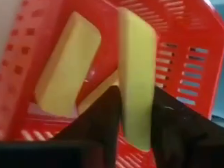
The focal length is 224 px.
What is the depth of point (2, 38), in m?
0.114
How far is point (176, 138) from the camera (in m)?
0.065
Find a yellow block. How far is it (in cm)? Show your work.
Location: (137, 82)
Edges: (136, 146), (137, 15)
Size in pixels = sqrt((137 - 136)^2 + (146 - 15)^2) = 131 px
True size: about 5.0 cm
Distance from the camera = focal length * true size / size in pixels = 224 * 5.0 / 131 = 8.5 cm
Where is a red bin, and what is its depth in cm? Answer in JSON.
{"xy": [181, 31], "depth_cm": 19.3}
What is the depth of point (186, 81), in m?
0.187
